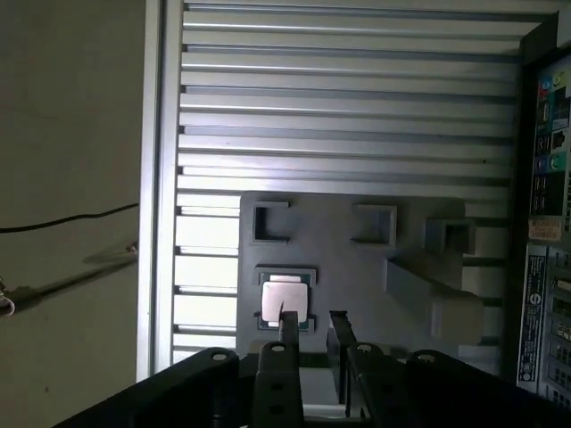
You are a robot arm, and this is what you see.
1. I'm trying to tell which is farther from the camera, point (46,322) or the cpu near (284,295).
Point (46,322).
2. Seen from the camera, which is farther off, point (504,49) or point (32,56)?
Point (32,56).
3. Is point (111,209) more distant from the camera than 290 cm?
No.
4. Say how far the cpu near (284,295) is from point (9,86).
Approximately 136.1 cm.
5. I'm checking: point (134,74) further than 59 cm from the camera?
Yes.
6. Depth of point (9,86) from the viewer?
Approximately 117.5 cm.
